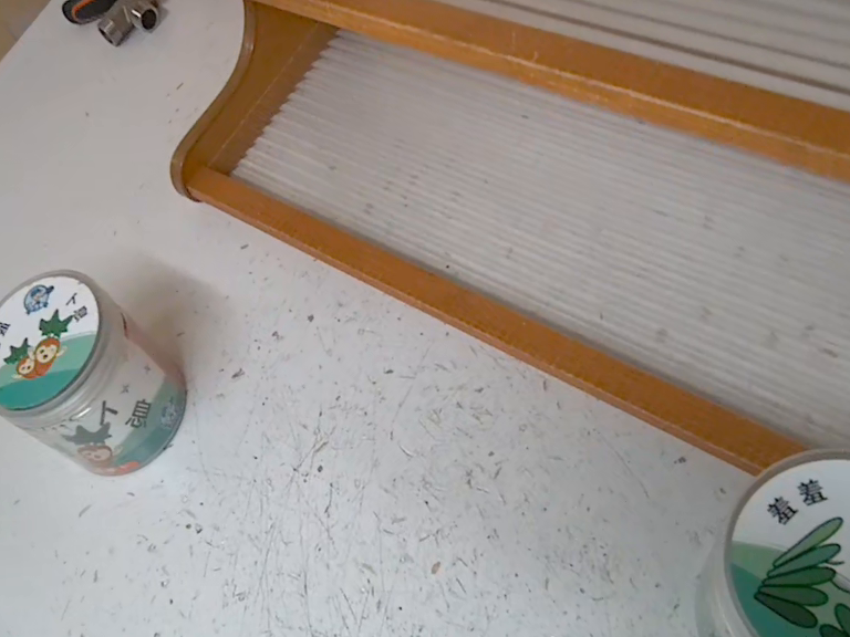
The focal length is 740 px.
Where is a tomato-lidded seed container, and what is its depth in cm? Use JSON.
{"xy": [72, 373], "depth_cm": 38.0}
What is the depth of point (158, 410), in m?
0.434
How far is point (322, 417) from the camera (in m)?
0.432
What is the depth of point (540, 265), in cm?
43.0
